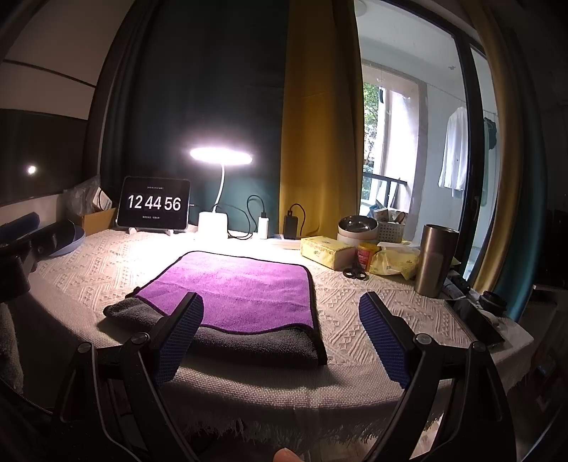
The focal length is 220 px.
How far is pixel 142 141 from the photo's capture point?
638 mm

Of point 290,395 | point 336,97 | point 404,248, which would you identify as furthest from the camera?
point 336,97

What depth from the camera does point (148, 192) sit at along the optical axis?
2.065ft

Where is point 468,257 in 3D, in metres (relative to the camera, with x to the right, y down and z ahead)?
(0.977, 0.131, 0.825)

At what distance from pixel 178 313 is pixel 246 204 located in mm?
637

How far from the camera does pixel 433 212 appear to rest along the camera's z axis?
2085 mm

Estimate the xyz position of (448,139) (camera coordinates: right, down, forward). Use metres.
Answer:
(1.574, -0.877, 1.470)

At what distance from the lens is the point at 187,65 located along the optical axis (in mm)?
567

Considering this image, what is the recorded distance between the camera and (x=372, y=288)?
1.413ft

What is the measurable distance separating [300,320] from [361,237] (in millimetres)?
345

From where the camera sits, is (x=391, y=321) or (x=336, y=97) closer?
(x=391, y=321)

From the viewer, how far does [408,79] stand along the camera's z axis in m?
1.750

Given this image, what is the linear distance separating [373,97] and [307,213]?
7.461 ft

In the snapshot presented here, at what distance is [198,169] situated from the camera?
69.2 cm

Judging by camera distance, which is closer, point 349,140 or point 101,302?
point 101,302

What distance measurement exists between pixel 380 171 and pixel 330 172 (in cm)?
211.3

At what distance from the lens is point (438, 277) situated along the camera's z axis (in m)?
0.370
